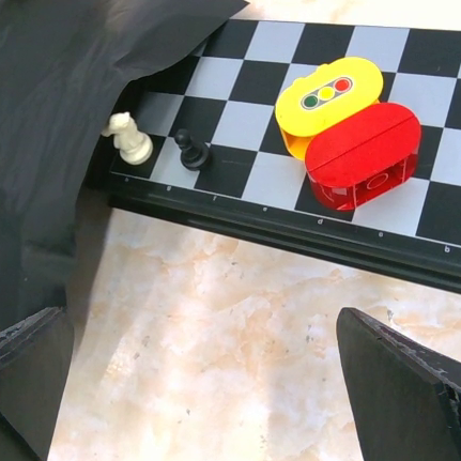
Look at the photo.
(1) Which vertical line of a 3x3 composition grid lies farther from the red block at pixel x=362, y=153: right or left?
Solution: Left.
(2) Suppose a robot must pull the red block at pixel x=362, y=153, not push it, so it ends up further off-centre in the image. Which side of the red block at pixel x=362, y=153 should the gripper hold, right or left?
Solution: Right.
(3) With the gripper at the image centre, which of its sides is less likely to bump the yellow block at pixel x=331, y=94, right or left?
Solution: Left.
